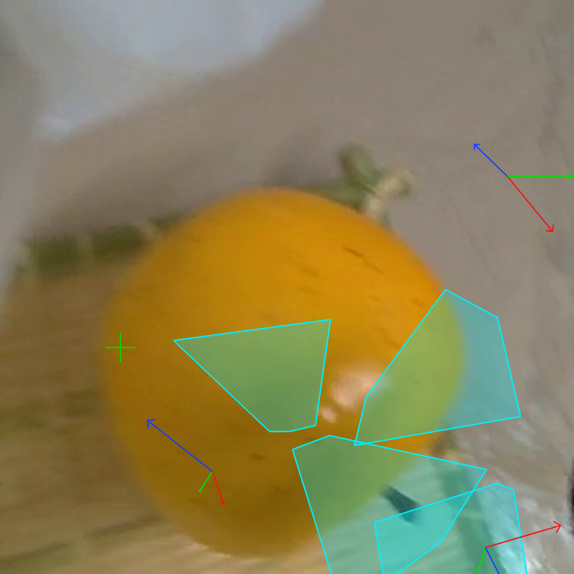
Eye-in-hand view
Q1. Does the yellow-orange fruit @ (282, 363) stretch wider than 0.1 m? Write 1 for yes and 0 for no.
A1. 0

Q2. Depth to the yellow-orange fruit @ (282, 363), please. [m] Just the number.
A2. 0.136

